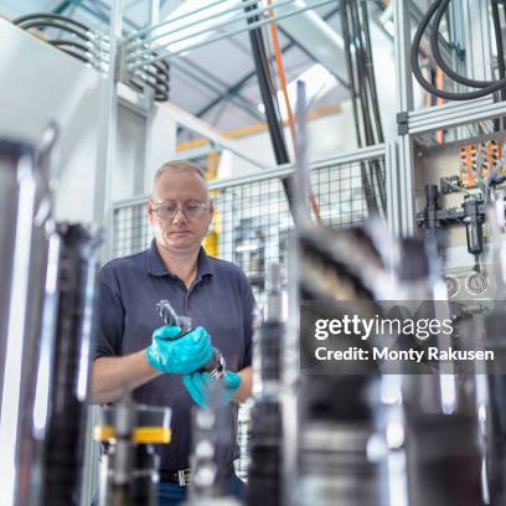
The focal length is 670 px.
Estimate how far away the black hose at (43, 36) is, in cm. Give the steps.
Edges: (19, 26), (88, 31)
True size ≈ 23.4 cm
Apparent size = √((88 - 19)² + (31 - 26)²) = 69 px
Depth = focal length × true size / apparent size = 670 × 23.4 / 69 = 227.2 cm
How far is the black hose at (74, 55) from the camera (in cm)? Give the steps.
Edges: (55, 46), (91, 63)
True size ≈ 13.8 cm
Apparent size = √((91 - 55)² + (63 - 46)²) = 40 px
Depth = focal length × true size / apparent size = 670 × 13.8 / 40 = 231.2 cm
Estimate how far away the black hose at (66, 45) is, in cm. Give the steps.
Edges: (49, 43), (89, 47)
True size ≈ 13.0 cm
Apparent size = √((89 - 49)² + (47 - 43)²) = 40 px
Depth = focal length × true size / apparent size = 670 × 13.0 / 40 = 217.8 cm
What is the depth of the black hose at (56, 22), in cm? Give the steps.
Edges: (13, 20), (88, 27)
True size ≈ 25.3 cm
Apparent size = √((88 - 13)² + (27 - 20)²) = 75 px
Depth = focal length × true size / apparent size = 670 × 25.3 / 75 = 226.0 cm
